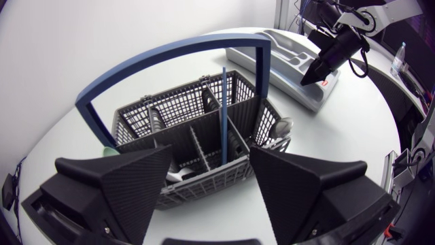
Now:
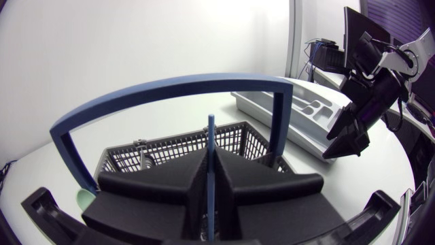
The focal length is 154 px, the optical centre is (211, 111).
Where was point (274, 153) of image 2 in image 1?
[260, 96]
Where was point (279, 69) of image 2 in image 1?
[267, 21]
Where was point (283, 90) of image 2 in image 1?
[263, 45]
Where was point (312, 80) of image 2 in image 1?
[302, 32]
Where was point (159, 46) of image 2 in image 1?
[147, 8]
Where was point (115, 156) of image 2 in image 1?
[125, 114]
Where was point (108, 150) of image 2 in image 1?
[118, 111]
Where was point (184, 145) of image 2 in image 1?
[184, 94]
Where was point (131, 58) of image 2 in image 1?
[121, 24]
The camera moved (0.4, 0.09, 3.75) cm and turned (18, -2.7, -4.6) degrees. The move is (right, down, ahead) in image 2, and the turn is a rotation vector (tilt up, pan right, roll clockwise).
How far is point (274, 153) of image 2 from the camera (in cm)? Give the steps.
In image 1: (260, 96)
Lens distortion: too large to triangulate
Depth ≈ 16.3 cm
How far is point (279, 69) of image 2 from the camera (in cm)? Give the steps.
In image 1: (267, 21)
Lens distortion: too large to triangulate
Depth ≈ 110.3 cm
